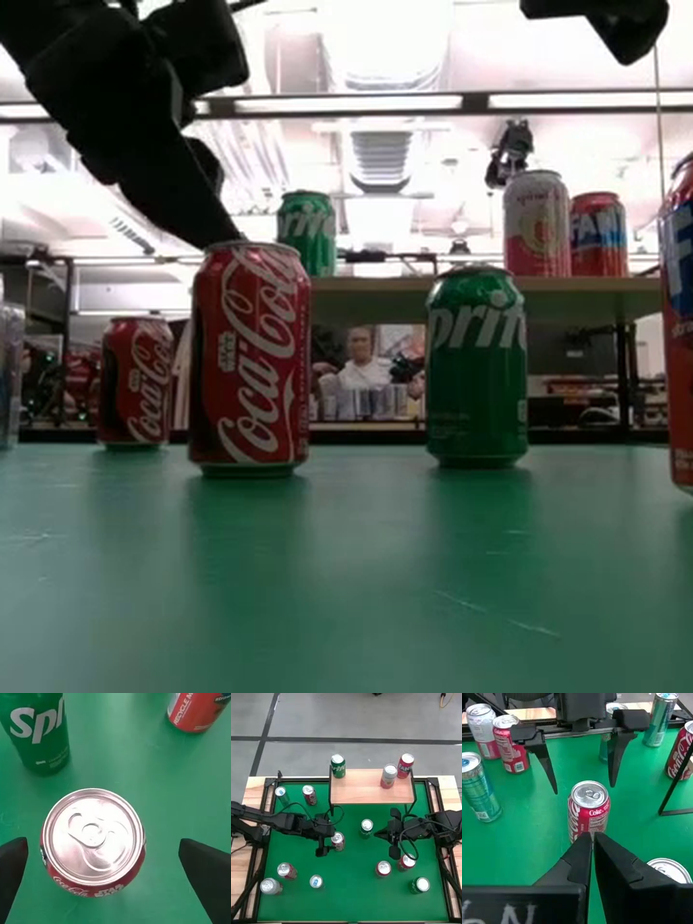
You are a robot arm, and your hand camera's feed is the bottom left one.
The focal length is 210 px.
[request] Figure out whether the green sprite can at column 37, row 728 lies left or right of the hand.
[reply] Left
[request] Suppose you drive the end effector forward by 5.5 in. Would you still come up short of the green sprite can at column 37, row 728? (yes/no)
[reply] No
